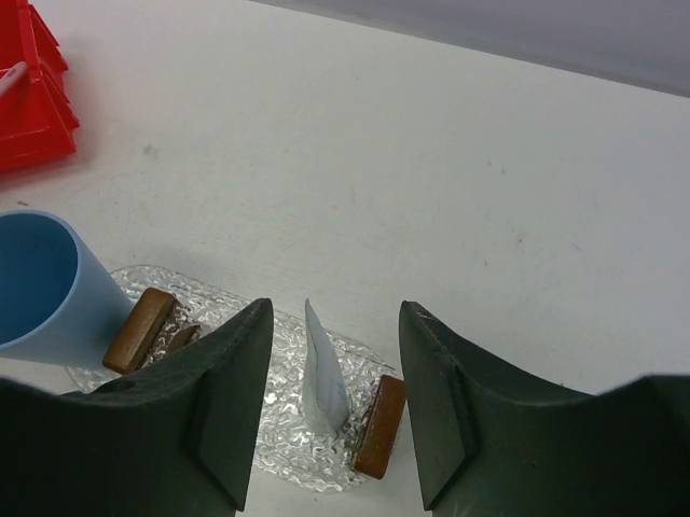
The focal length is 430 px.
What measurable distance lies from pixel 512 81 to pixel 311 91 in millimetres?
237

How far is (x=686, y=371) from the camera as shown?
35.6 centimetres

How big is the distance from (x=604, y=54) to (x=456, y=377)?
1.966ft

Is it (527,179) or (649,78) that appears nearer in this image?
(527,179)

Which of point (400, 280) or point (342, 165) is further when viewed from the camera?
point (342, 165)

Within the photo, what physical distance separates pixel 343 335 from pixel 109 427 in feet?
1.050

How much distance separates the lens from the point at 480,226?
41.1cm

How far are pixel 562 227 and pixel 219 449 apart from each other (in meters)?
0.412

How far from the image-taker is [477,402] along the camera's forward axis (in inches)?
2.60

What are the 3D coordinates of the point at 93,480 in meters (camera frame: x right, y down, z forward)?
(-0.028, 0.025, 0.048)

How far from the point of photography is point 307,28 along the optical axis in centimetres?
52.3

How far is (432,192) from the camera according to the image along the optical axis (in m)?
0.426

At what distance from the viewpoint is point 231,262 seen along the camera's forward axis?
0.388 m

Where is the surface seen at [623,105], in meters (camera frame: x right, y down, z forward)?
(0.324, -0.175, 0.483)

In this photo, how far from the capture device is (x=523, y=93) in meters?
0.487

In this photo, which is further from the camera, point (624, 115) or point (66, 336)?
point (624, 115)

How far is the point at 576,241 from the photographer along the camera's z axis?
1.333 feet
